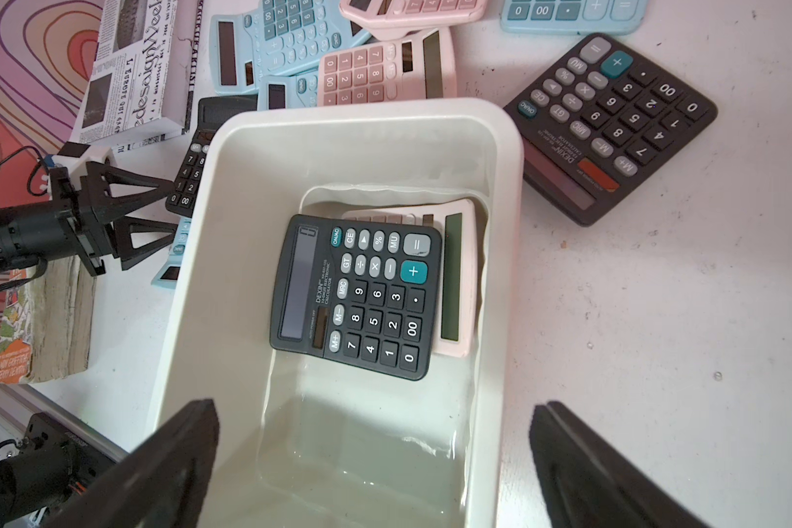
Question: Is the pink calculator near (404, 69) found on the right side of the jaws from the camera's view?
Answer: yes

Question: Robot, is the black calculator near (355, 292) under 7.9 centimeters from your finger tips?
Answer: no

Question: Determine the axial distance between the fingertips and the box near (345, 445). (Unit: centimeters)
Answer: 13.3 centimeters

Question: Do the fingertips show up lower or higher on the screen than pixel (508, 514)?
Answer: higher

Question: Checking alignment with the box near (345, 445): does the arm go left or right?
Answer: left

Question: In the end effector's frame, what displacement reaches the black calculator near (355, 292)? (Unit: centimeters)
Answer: 2.4 centimeters to the left; 8.3 centimeters down; 17.4 centimeters forward

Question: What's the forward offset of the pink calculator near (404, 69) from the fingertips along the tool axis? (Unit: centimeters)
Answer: 31.2 centimeters

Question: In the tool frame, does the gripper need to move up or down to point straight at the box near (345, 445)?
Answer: down

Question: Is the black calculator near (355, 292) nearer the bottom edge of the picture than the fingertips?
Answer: no

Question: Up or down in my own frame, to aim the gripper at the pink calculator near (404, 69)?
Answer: up

